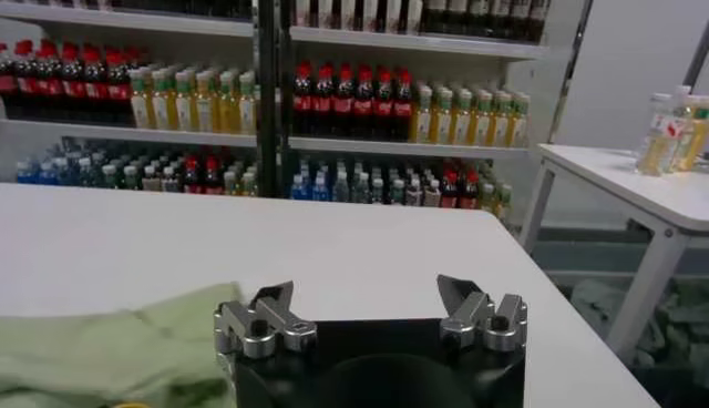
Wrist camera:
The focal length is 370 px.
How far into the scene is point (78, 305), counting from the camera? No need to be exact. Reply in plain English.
It's 37 cm away.
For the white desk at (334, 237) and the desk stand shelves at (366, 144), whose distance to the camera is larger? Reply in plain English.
The desk stand shelves, it's more distant.
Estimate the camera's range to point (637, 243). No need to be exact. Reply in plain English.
About 228 cm from the camera.
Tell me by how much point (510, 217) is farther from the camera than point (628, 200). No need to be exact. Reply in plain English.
Something like 64 cm.
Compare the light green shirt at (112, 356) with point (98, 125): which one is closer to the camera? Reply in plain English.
The light green shirt at (112, 356) is the nearer one.
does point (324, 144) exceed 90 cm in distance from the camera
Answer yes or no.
Yes.
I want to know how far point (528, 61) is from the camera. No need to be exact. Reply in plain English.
It's about 139 cm away.
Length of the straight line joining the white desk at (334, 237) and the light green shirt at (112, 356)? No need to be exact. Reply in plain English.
My estimate is 29 cm.
